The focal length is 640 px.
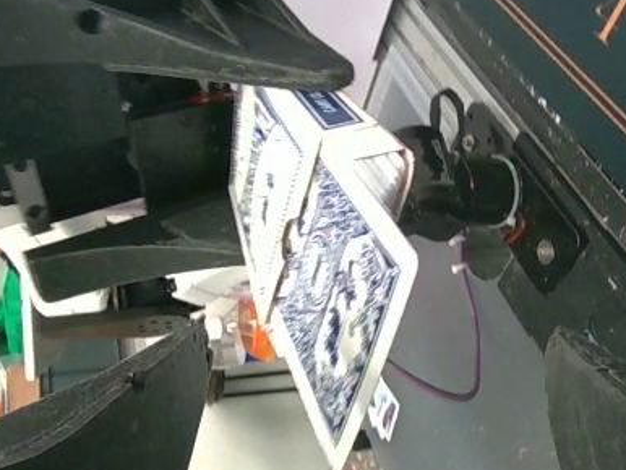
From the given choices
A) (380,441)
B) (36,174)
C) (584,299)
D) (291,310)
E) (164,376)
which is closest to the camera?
(164,376)

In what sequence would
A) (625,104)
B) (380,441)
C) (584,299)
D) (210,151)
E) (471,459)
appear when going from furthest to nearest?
1. (380,441)
2. (471,459)
3. (584,299)
4. (625,104)
5. (210,151)

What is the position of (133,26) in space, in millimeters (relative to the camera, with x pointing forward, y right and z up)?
(203, -54, 64)

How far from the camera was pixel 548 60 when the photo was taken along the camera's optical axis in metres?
0.516

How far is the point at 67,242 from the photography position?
9.92 inches

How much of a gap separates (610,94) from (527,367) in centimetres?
24.6

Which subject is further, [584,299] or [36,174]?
[584,299]

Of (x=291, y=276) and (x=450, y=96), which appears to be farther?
(x=450, y=96)

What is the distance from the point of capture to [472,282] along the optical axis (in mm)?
630

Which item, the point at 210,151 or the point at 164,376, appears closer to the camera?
the point at 164,376

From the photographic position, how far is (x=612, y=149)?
0.455 meters

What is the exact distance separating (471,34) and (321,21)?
0.201 meters

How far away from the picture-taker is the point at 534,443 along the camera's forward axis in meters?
0.546

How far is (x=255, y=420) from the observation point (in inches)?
97.03

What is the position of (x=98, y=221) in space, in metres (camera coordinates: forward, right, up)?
(0.274, -0.088, 0.006)

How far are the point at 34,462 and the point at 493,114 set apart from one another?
57.3 centimetres

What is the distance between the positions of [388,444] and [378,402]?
0.056 m

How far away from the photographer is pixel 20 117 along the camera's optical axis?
0.232 metres

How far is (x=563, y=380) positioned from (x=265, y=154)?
123 millimetres

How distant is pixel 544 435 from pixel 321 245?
1.491 feet

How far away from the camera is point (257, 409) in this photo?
2.499 m

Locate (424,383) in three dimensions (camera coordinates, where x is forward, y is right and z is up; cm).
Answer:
(72.0, 12.8, -17.1)

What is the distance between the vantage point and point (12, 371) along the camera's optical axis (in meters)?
2.527
